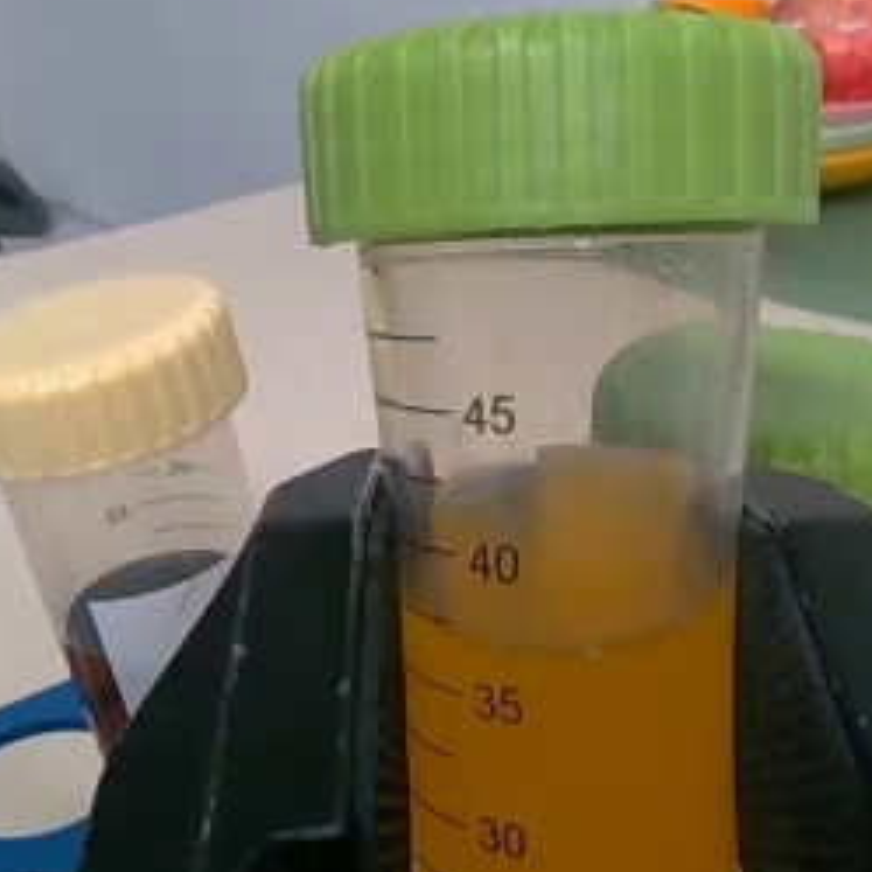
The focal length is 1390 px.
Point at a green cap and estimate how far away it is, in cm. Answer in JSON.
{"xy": [632, 117], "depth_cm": 7.4}
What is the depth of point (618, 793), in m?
0.091
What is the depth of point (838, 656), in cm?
7.4
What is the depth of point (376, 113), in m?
0.078
